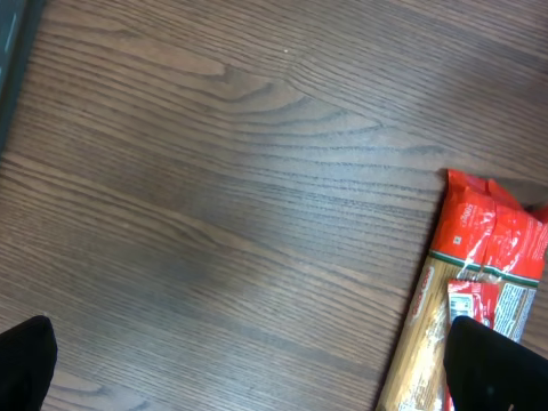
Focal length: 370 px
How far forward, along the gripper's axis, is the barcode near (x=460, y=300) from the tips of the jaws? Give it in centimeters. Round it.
Approximately 14 cm.
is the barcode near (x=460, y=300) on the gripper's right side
Yes.
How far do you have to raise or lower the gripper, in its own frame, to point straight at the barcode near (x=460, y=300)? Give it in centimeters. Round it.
11 cm down.
